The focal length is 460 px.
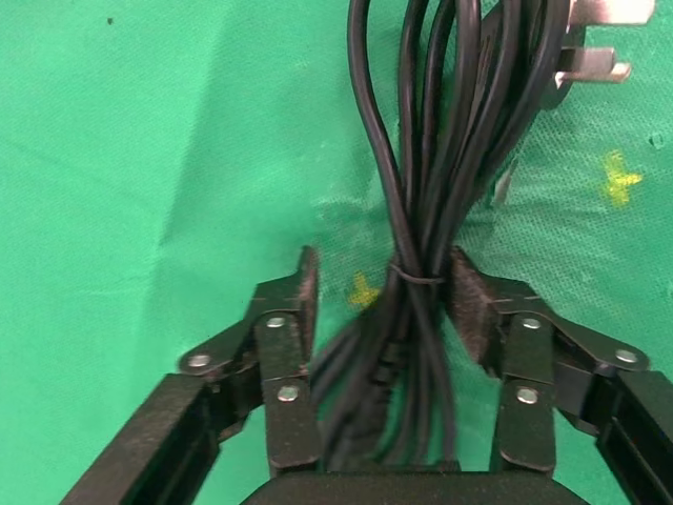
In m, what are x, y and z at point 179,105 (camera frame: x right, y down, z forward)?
(-0.066, -0.062, 0.195)

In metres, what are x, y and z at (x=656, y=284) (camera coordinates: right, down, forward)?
(0.112, 0.011, 0.154)

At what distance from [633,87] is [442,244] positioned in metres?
0.082

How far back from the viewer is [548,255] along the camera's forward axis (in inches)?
6.48

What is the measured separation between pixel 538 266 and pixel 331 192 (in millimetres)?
84

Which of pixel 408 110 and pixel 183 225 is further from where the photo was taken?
pixel 183 225

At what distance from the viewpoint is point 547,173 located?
0.159 metres

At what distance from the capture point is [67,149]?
0.699 feet

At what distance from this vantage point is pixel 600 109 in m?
0.151

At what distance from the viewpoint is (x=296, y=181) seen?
18.8 centimetres

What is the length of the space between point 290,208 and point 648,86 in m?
0.134

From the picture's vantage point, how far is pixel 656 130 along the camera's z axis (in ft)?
0.483

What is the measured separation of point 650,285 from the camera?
15.5 cm

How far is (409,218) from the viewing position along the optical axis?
0.153m

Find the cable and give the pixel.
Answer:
[433, 158]

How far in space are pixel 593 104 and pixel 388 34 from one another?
7.5 cm

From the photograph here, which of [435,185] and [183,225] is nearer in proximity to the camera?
[435,185]
